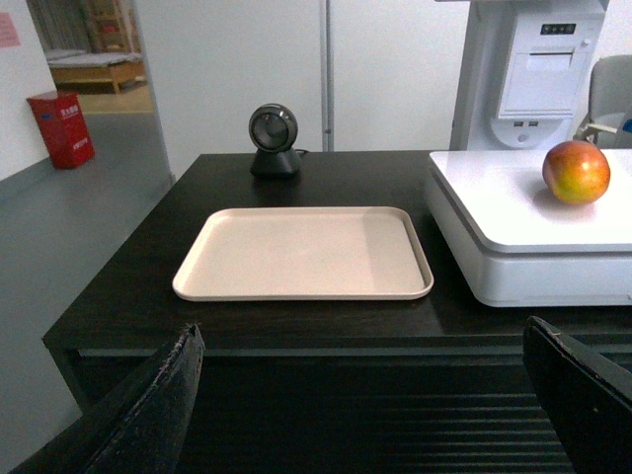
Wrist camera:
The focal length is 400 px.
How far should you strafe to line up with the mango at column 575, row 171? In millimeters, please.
Right by 255 mm.
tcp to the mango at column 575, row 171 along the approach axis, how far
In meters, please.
0.319 m.
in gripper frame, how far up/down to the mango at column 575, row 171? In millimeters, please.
Down by 74 mm.
